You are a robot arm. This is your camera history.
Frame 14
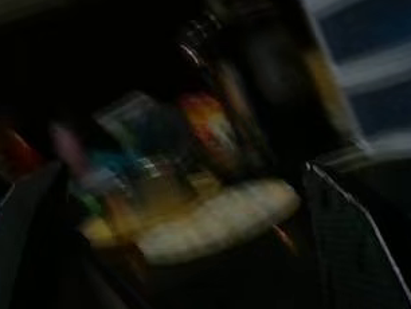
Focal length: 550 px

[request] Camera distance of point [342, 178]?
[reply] 10.6 cm or so.
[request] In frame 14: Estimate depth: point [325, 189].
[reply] Somewhere near 10.8 cm.
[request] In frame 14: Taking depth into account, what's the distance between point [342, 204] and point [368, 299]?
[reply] 1.8 cm
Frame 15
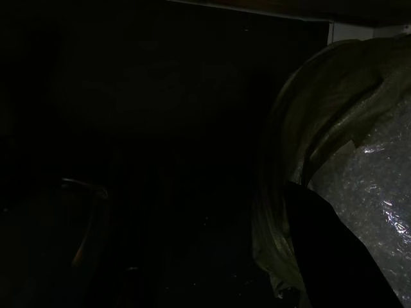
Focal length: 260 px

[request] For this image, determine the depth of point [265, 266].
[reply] Estimated at 66.8 cm.
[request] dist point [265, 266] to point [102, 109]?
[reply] Close to 56.9 cm.
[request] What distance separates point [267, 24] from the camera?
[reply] 66.3 cm.
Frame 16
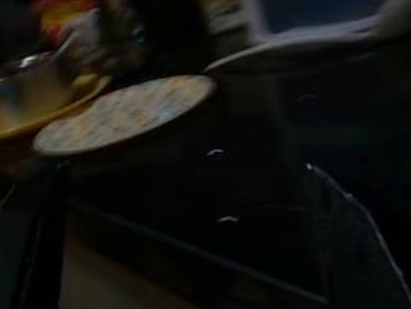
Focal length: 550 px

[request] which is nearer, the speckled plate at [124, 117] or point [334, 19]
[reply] The speckled plate at [124, 117], it seems.
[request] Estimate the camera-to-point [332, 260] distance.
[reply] I'd estimate 10.3 cm.
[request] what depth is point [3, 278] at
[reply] It's about 7.1 cm away.
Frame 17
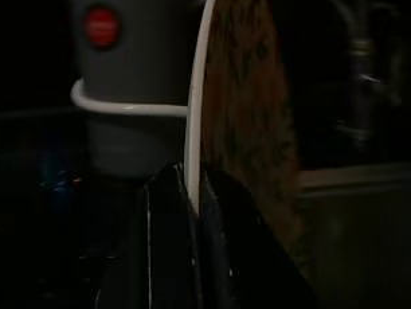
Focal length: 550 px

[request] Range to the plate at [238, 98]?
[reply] 16.9 cm or so.
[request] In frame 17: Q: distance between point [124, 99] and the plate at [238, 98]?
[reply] Around 36.0 cm.
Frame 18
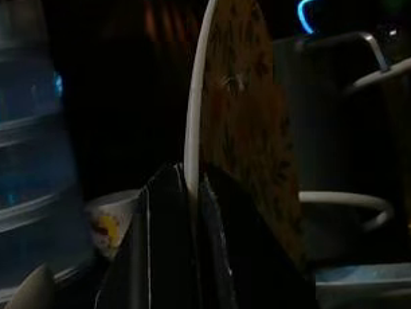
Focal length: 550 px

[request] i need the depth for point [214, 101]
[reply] Depth: 13.8 cm.
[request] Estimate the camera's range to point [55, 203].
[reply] That's 65.8 cm.
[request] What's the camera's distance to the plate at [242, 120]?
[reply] Approximately 16.9 cm.
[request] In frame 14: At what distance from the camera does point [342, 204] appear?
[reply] Depth: 9.9 cm.
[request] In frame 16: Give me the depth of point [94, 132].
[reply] 49.0 cm from the camera.
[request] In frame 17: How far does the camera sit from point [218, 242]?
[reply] Close to 8.1 cm.
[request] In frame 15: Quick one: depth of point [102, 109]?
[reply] Maybe 61.6 cm.
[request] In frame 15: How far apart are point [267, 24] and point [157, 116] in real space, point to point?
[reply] The distance is about 36.7 cm.
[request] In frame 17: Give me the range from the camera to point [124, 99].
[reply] 51.6 cm from the camera.
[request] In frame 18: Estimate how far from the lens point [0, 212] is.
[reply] The depth is 62.0 cm.
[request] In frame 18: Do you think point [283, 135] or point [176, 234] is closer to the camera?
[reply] Point [176, 234] is closest.
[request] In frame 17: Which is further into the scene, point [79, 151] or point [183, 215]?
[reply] Point [79, 151] is the more distant one.
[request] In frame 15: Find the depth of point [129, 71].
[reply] About 61.3 cm from the camera.
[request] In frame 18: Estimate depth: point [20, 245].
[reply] I'd say 64.9 cm.
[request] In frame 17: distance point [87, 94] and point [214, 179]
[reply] That's roughly 46.0 cm.
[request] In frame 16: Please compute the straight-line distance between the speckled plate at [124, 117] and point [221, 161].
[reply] About 18.0 cm apart.
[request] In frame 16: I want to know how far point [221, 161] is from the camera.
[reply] 35.2 cm, roughly.
